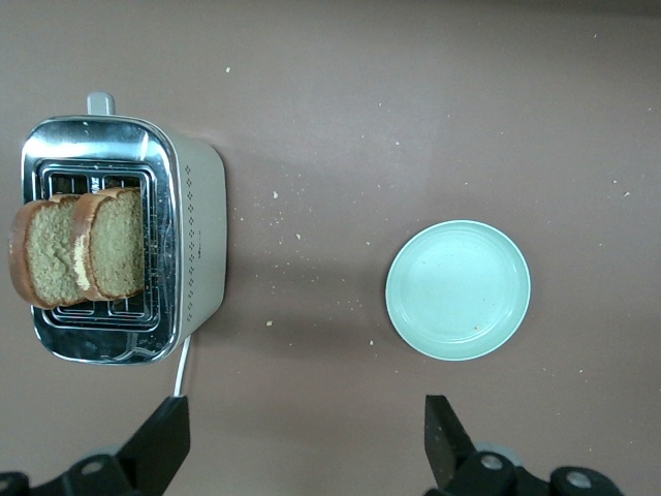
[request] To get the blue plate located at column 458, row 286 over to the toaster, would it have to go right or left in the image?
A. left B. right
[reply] A.
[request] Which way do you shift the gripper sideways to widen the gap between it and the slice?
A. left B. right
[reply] B.
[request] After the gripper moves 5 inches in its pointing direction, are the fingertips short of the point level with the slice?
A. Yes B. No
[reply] A.
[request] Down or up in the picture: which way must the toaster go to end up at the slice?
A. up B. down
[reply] B.
